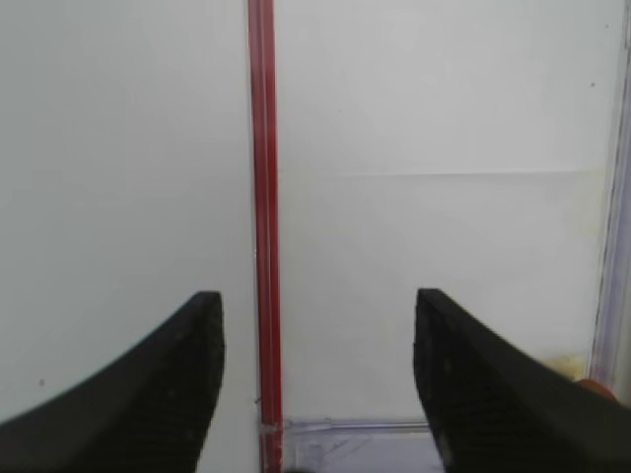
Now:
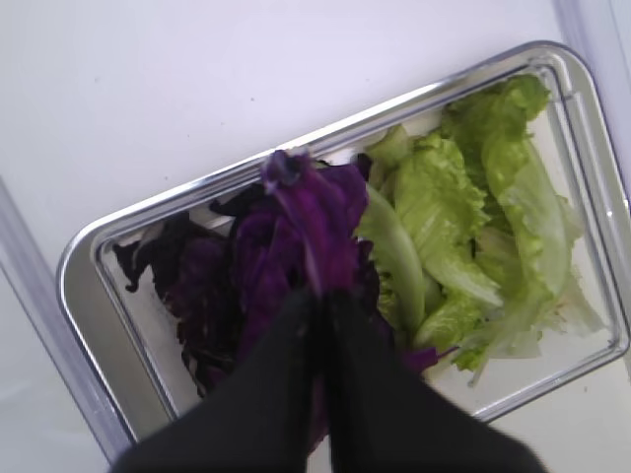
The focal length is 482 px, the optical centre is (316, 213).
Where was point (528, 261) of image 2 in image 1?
out of view
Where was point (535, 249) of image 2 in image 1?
out of view
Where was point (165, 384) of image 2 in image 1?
out of view
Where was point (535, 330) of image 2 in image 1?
out of view
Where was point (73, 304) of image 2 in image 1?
out of view
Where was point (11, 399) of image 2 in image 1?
[559, 171]
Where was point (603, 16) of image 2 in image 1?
out of view
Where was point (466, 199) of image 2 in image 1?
out of view
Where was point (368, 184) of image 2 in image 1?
out of view
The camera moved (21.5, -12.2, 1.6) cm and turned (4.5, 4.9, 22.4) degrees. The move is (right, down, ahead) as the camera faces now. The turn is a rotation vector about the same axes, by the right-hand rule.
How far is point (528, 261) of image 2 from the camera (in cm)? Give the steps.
In image 1: out of view, so can't triangulate
Estimated depth ≈ 20.2 cm
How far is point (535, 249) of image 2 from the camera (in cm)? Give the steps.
In image 1: out of view, so can't triangulate
Estimated depth ≈ 19.9 cm
